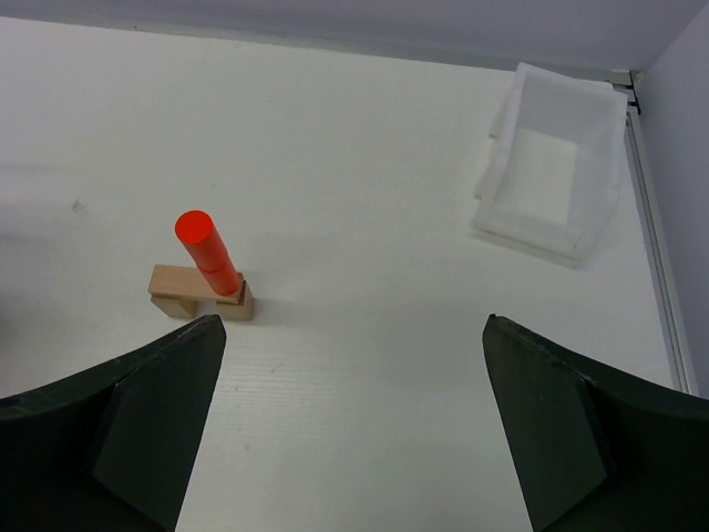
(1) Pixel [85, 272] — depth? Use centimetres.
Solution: around 42.9cm
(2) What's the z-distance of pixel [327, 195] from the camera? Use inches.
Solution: around 18.8in
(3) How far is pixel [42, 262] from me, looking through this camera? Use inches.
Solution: around 17.0in
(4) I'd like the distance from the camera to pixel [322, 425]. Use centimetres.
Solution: around 38.9cm
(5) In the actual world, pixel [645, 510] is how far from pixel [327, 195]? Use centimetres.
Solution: around 43.2cm
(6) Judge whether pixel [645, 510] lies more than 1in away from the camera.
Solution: yes
